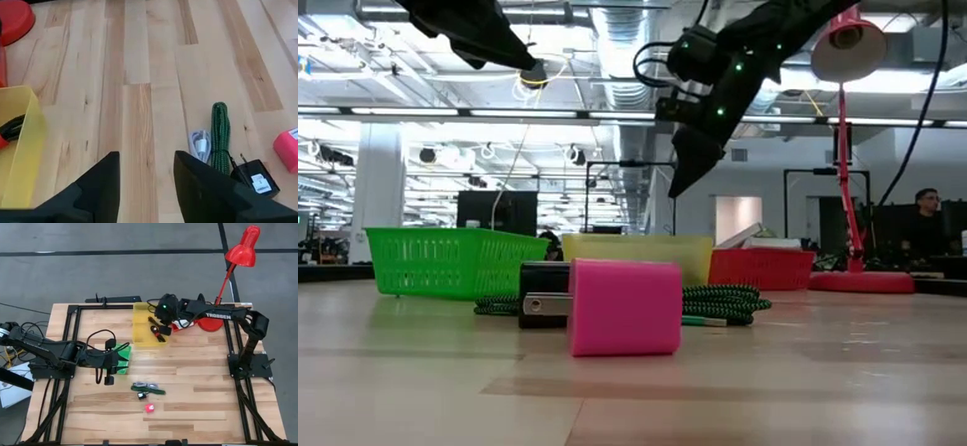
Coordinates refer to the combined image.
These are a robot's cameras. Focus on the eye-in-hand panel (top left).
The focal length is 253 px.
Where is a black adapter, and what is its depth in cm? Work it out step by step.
Pixel: (256, 179)
Edges: (230, 160), (279, 188)
Span in pixels = √((279 − 230)² + (188 − 160)²) = 56 px
Physical span ≈ 6.2 cm
Distance from the camera = focal length × physical span ÷ span in pixels = 253 × 6.2 ÷ 56 = 28.0 cm
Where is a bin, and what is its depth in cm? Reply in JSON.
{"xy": [27, 163], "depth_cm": 31.6}
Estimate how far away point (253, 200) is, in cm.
6.3
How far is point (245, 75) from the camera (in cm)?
38.5
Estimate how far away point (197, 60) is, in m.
0.418
